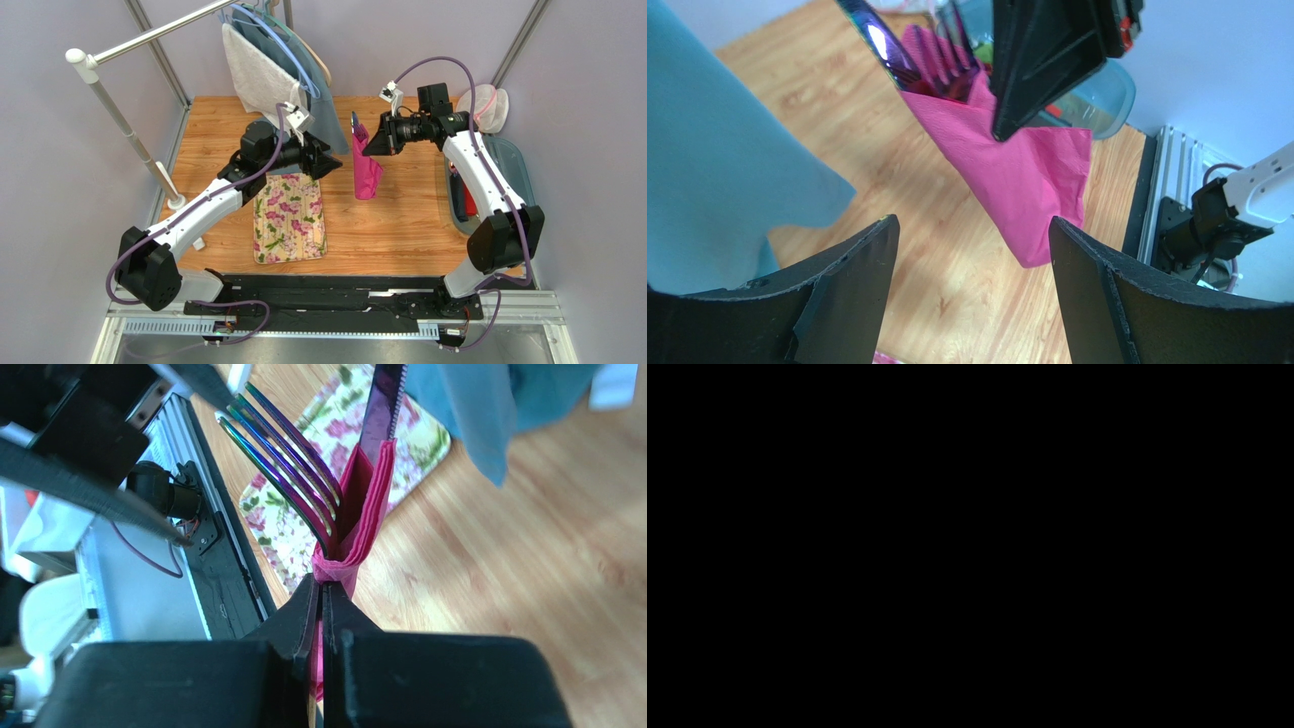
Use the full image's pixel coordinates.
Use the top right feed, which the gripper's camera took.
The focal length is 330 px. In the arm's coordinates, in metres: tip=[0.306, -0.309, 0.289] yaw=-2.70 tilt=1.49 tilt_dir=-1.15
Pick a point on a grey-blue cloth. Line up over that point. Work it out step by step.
Grey-blue cloth: pixel (723, 152)
Spot straight below the gripper: (920, 337)
Error right in the picture ≈ -0.133 m
Error up in the picture ≈ 0.044 m
Picture right, in the arm's axes = (cos(yaw), sin(yaw)) = (cos(-2.70), sin(-2.70)) = (-0.904, -0.427)
Picture up, in the arm's axes = (-sin(yaw), cos(yaw)) = (0.427, -0.904)
Move = error right × picture right + error up × picture up = -0.133 × (-0.904, -0.427) + 0.044 × (0.427, -0.904) = (0.139, 0.017) m
Target = tip + move = (0.306, -0.309) + (0.139, 0.017) = (0.445, -0.292) m
Length of the move = √(0.139² + 0.017²) = 0.140 m
Lined up before moving (within 0.02 m)? 0.140 ≥ 0.02, so no
